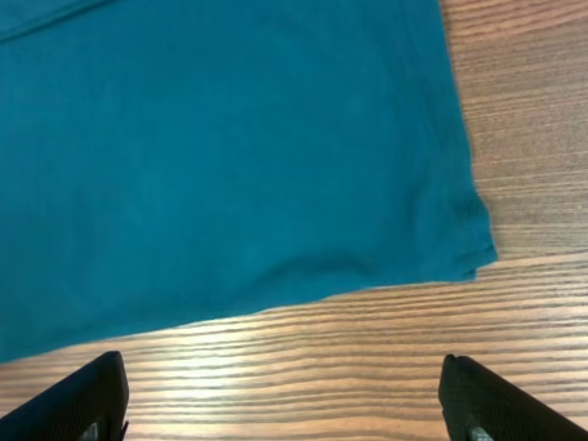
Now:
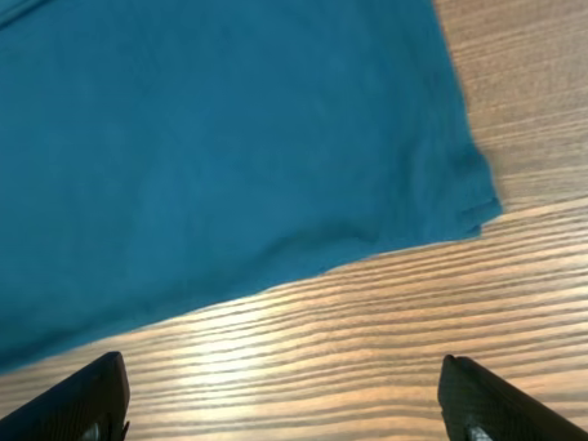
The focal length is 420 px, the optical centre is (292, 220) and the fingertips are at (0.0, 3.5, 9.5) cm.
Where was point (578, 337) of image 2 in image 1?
[557, 385]
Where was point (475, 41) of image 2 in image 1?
[484, 99]
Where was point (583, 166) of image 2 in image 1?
[574, 224]
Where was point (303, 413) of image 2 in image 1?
[285, 436]
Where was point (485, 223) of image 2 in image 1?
[479, 268]
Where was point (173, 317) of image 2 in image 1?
[165, 329]
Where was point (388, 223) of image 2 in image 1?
[388, 259]
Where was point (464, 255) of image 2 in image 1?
[457, 297]
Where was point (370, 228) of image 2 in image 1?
[370, 262]
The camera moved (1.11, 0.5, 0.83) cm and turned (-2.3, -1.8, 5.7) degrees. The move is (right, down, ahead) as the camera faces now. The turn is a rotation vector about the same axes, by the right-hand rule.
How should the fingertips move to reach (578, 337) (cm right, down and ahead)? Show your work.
In image 1: (557, 385)
Lens distortion: small
With the camera's turn undone = (557, 385) rotated by (2.3, 1.8, -5.7) degrees = (586, 341)
Parallax in x = 586 - 578 = 8 px, too small to triangulate
Depth ≈ 24.0 cm
Right of the camera ≈ 16.5 cm
Down from the camera ≈ 6.8 cm
From the fingertips = (right, down, depth) - fingertips = (16.5, 6.8, 24.0) - (0.0, 3.5, 9.5) = (16.5, 3.3, 14.5) cm
Is that point where the fingertips would close? no
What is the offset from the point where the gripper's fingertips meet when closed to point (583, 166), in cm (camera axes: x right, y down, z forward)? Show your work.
In image 1: (574, 224)
Lens distortion: small
With the camera's turn undone = (574, 224) rotated by (2.3, 1.8, -5.7) degrees = (592, 178)
Parallax in y = 178 - 166 = 12 px
Pixels from centre = 178 - 220 = -42 px
Depth = (focal length · move down - pixels from centre · move ahead) / parallax = (420 · 0.5 - (-42) · 0.83) / 12 = (210 - (-34.86)) / 12 = 244.86 / 12 = 20.4 cm
Right of the camera ≈ 14.3 cm
Down from the camera ≈ -2.6 cm
From the fingertips = (right, down, depth) - fingertips = (14.3, -2.6, 20.4) - (0.0, 3.5, 9.5) = (14.3, -6.1, 10.9) cm
Is that point where the fingertips would close? no
